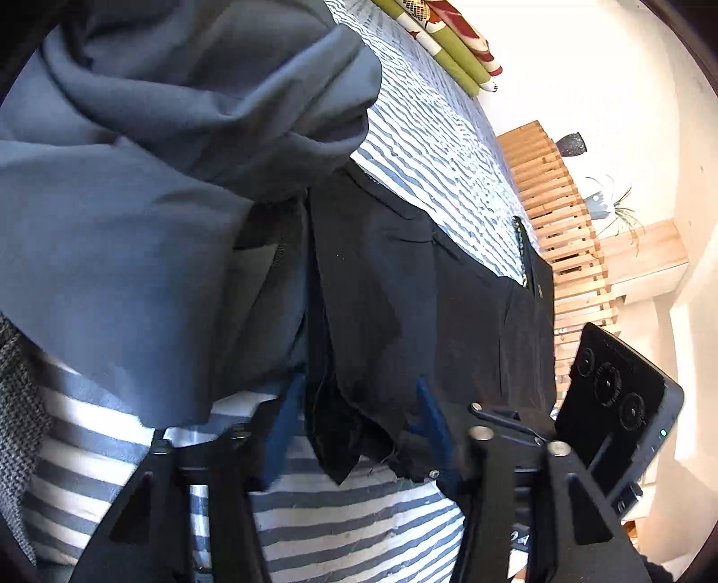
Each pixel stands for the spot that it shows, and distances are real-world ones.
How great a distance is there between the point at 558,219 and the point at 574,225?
8.1cm

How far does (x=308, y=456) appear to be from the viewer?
0.454 feet

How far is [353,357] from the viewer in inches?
6.37

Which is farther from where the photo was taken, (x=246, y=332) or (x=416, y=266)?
(x=416, y=266)

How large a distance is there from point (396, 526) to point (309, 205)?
0.817 ft

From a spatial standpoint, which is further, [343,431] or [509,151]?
[509,151]

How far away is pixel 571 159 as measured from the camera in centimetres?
101.0

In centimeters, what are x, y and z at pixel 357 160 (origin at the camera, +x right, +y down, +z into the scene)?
(-0.2, -12.8, 22.1)

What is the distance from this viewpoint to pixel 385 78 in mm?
317

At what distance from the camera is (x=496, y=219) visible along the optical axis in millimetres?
483

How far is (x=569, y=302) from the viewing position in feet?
2.628

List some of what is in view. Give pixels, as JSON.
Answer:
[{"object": "grey garment", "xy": [148, 215]}]

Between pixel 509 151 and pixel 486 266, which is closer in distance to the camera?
pixel 486 266

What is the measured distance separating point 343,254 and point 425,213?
0.435ft

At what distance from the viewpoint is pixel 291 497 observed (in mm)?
125

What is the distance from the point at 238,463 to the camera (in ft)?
0.198

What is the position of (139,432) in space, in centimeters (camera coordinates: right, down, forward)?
(-9.7, 5.6, 8.2)

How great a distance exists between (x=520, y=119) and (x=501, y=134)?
0.298 m
